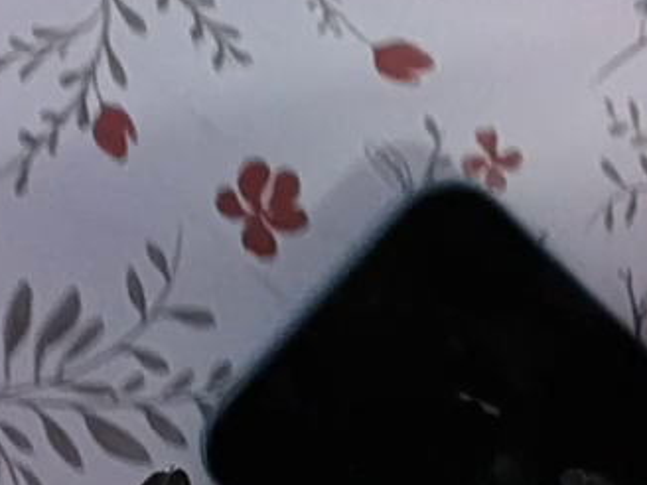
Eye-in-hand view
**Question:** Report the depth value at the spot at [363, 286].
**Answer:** About 115 millimetres.

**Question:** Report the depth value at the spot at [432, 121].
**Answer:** About 128 millimetres.

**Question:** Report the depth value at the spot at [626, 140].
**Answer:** About 133 millimetres.

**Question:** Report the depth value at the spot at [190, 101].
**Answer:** About 122 millimetres.

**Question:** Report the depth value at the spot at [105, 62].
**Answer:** About 120 millimetres.

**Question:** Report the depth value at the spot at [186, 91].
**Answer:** About 122 millimetres.

